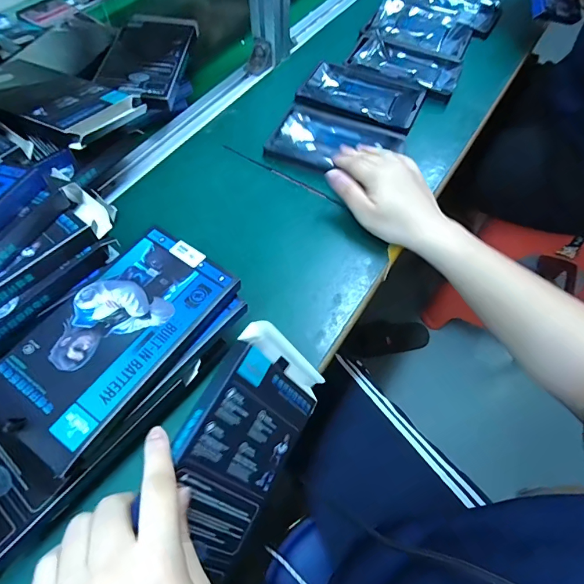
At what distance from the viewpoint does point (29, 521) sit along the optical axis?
0.26 m

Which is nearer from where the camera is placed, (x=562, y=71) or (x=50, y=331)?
(x=50, y=331)

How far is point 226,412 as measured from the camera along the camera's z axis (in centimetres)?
26.9

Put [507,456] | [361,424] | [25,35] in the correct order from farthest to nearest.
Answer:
[507,456]
[25,35]
[361,424]

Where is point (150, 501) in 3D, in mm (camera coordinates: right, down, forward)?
(-78, 115, 216)

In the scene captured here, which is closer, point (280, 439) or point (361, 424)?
point (280, 439)

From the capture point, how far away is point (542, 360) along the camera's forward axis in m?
0.37

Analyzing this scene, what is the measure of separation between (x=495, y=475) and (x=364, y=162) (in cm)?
64.7

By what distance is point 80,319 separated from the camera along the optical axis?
11.71 inches

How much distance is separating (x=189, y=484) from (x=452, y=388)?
0.66m

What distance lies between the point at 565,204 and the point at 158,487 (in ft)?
2.68

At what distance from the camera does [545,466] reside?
693 millimetres

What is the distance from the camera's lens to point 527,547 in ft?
0.76

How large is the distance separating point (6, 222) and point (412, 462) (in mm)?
462

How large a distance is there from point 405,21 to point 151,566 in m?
0.76

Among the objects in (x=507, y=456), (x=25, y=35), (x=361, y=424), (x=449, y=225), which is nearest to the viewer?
(x=449, y=225)

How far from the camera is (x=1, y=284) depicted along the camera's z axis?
289 millimetres

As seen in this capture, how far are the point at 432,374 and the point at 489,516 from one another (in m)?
0.54

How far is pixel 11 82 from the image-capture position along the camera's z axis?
0.42 metres

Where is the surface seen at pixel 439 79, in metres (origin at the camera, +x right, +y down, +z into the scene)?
(0.216, -0.311, 0.577)

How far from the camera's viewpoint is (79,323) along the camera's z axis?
29.6cm

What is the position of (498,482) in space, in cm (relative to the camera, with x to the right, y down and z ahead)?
(38.3, 35.2, 73.0)

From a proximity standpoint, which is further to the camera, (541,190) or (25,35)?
(541,190)
